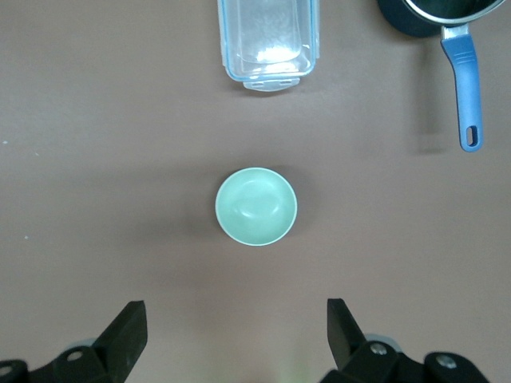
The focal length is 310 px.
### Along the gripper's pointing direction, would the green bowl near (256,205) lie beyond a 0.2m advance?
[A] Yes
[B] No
[A]

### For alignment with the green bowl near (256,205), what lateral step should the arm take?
0.5in right

